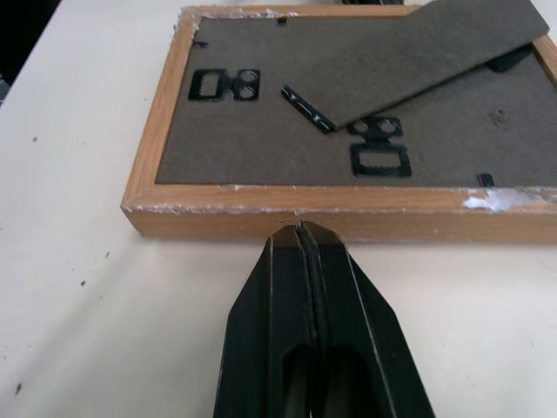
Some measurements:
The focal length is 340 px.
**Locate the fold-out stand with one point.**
(x=417, y=57)

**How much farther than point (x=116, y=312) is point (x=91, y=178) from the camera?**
Close to 2.8 cm.

